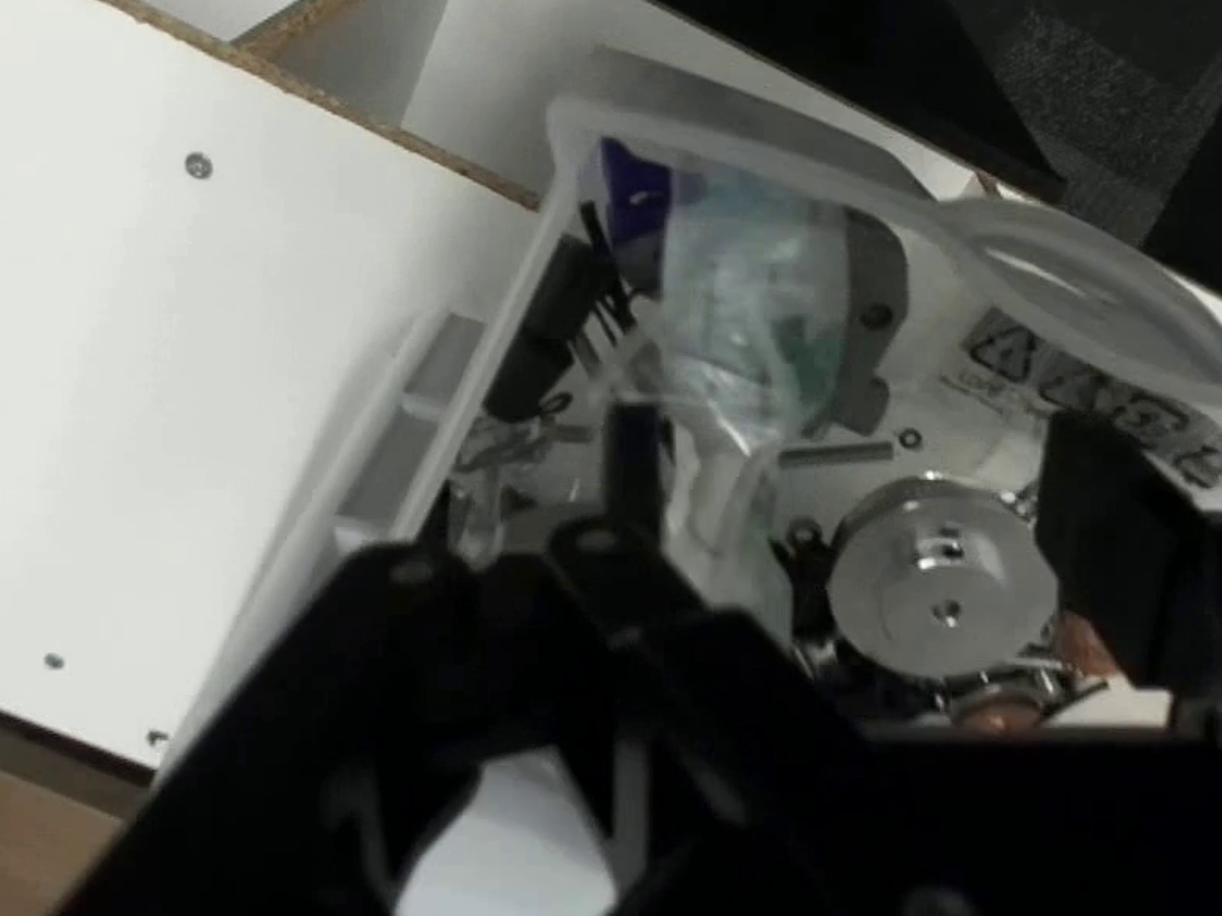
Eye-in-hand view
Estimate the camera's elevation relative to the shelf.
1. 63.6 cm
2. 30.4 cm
2

